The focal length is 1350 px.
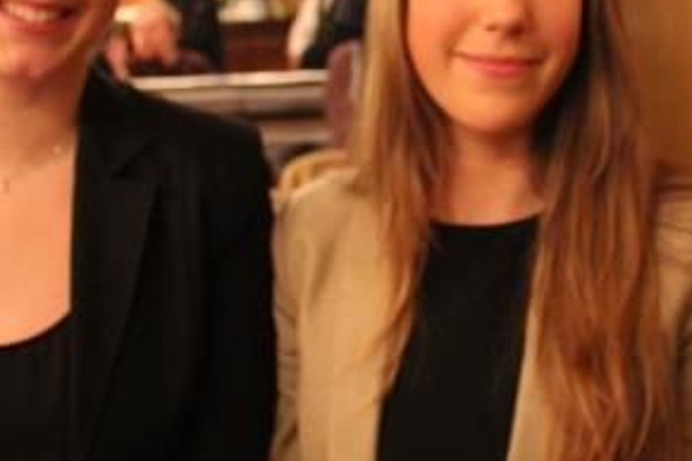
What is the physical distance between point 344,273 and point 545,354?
276mm

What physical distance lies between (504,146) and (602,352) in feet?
1.02

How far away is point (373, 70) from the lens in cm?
172

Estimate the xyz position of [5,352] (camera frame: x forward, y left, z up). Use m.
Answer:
(1.57, 0.38, -0.13)

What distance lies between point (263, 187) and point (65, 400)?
0.36 metres

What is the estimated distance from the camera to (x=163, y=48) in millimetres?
7077

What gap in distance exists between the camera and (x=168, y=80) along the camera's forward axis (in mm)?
6516

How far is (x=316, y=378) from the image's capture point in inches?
64.6

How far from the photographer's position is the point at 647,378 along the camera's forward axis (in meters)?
1.52

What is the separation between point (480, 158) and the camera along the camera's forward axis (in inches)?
66.7

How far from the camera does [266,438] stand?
66.6 inches

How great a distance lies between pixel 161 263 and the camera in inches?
63.9

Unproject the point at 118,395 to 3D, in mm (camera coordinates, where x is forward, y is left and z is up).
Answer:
(1565, 253, -184)

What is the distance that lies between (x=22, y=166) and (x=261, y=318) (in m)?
0.34

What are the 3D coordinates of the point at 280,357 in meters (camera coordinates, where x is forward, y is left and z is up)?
(1.71, 0.08, -0.16)

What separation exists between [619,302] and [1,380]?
0.70 meters

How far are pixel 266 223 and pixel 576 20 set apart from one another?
461 millimetres

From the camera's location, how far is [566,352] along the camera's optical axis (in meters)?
1.52
